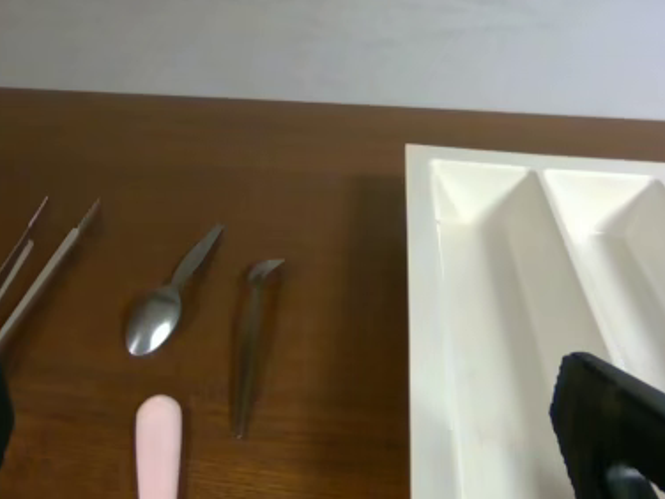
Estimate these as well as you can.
Input: What's the range from the camera to the spoon at (152, 321)?
(a) 13 in
(b) 6 in
Output: a
Input: Lateral offset, tool tip to the spoon at (152, 321)?
(a) left 3 in
(b) right 3 in
Output: a
